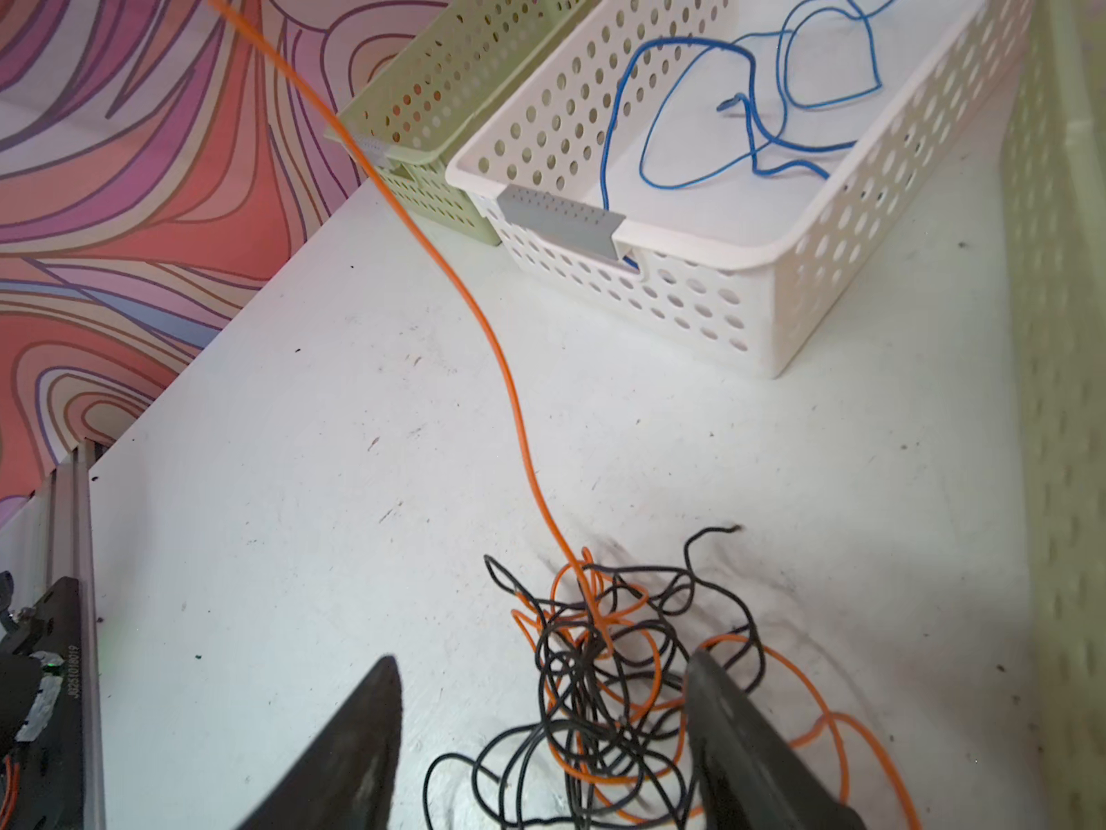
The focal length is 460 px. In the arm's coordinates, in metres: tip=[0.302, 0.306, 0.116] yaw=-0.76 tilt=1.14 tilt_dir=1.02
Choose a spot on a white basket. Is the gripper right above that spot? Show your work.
White basket: pixel (709, 253)
Where the gripper would land: (643, 720)
Error right in the picture ≈ 0.059 m
Error up in the picture ≈ 0.118 m
Picture right, in the arm's axes = (cos(yaw), sin(yaw)) = (cos(-0.76), sin(-0.76)) = (0.725, -0.689)
Picture up, in the arm's axes = (-sin(yaw), cos(yaw)) = (0.689, 0.725)
Move = error right * picture right + error up * picture up = 0.059 * (0.725, -0.689) + 0.118 * (0.689, 0.725) = (0.124, 0.045) m
Goal = tip + move = (0.302, 0.306) + (0.124, 0.045) = (0.426, 0.351) m
Length of the move = sqrt(0.124^2 + 0.045^2) = 0.132 m
Lined up (within 0.02 m)? 0.132 >= 0.02, so no
